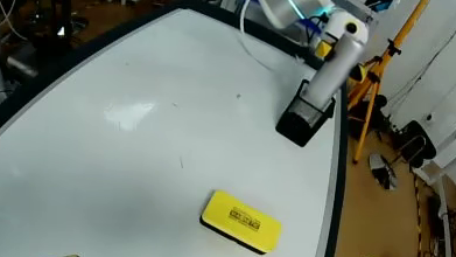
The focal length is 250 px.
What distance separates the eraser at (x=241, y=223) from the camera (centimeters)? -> Its depth is about 32.0 cm.
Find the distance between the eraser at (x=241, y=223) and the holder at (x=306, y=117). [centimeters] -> Roughly 24.3 cm.
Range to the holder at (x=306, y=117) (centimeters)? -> The depth is 44.3 cm.
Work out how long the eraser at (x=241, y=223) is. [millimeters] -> 111 mm.
